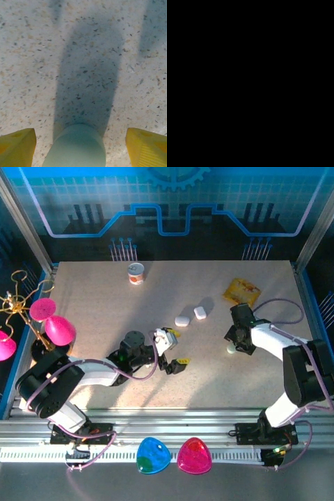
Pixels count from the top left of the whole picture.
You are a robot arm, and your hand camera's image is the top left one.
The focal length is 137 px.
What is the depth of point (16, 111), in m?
0.122
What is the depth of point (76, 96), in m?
0.113
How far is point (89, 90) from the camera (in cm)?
11.2
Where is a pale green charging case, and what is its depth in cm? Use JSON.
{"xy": [77, 146], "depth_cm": 8.9}
